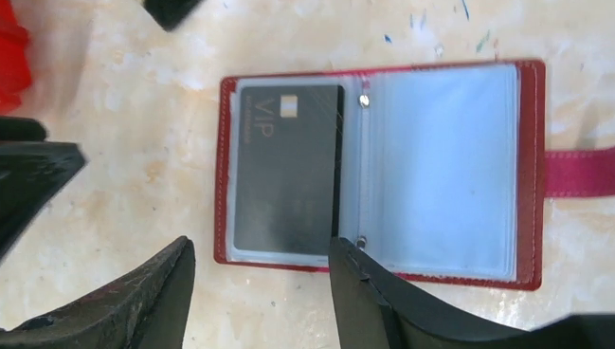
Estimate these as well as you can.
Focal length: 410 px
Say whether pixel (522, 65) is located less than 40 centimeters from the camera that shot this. yes
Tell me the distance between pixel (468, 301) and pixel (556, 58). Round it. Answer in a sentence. Taking depth into account, pixel (468, 301) and pixel (556, 58) are 12 centimeters apart.
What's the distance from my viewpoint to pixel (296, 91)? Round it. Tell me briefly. The camera sees pixel (296, 91) at a depth of 21 centimeters.
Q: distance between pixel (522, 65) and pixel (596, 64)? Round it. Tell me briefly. The estimated distance from pixel (596, 64) to pixel (522, 65) is 3 centimeters.
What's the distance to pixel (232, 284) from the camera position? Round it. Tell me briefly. The camera is separated from pixel (232, 284) by 22 centimeters.
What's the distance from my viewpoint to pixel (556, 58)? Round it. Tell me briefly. The picture puts pixel (556, 58) at a depth of 20 centimeters.
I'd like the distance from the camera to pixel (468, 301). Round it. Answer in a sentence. As far as I can tell, pixel (468, 301) is 20 centimeters from the camera.
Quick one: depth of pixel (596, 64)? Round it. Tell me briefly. The camera's distance to pixel (596, 64) comes out to 19 centimeters.
